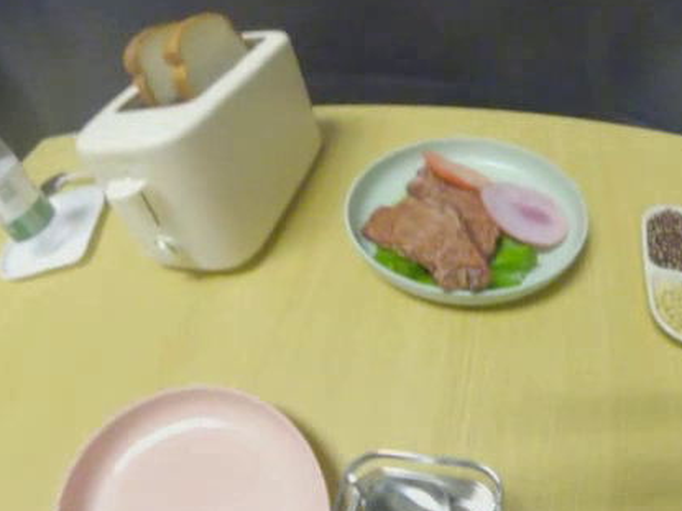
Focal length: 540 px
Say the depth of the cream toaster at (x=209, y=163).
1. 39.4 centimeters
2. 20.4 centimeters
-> 1
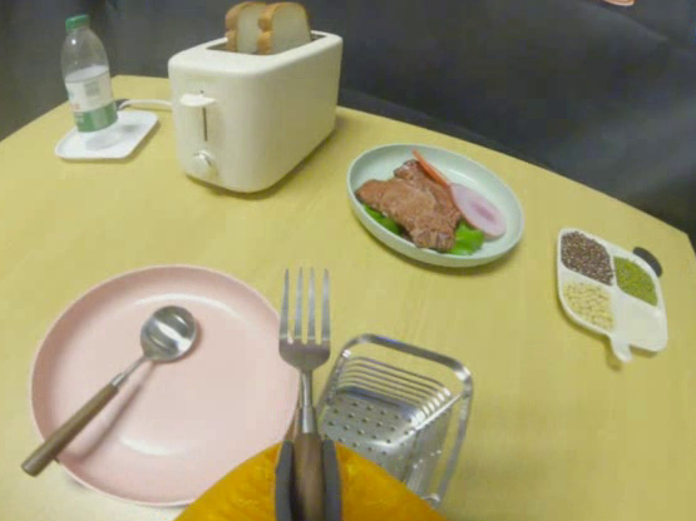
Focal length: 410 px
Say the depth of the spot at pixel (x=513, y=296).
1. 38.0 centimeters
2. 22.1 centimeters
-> 1
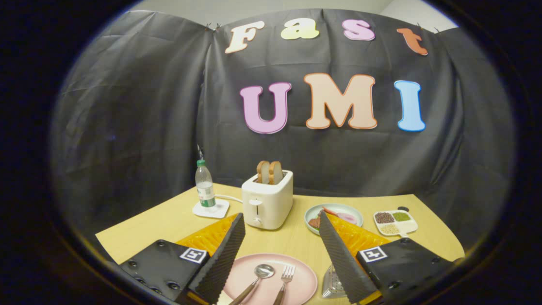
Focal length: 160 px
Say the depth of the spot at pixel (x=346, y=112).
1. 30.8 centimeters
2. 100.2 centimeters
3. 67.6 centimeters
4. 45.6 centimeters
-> 3
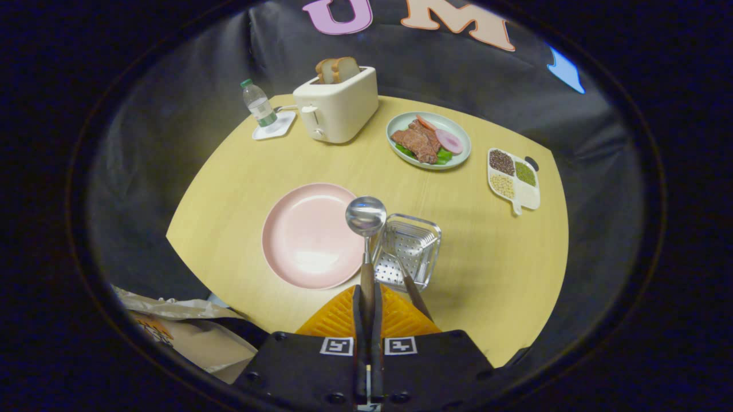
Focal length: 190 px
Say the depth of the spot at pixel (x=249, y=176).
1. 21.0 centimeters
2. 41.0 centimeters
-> 2
